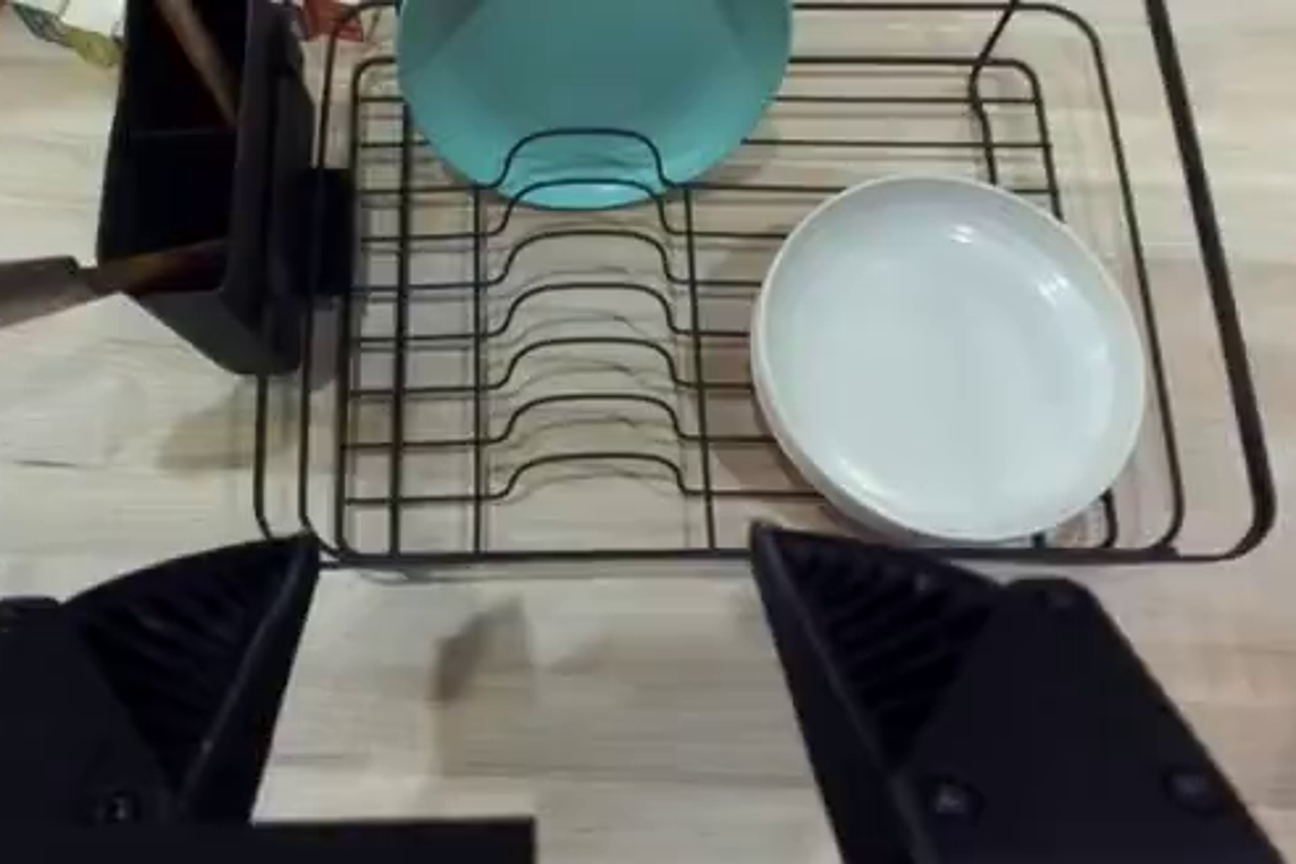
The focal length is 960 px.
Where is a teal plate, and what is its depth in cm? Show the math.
Location: (551, 82)
Edges: (409, 104), (767, 104)
Apparent size = 767 - 409 = 358 px
Physical size ≈ 17.1 cm
Depth = focal length · physical size / apparent size = 960 · 17.1 / 358 = 45.9 cm
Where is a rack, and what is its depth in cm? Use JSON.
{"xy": [512, 420], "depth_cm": 47.9}
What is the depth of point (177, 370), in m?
0.486
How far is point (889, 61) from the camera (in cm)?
53.8
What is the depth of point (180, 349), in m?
0.489
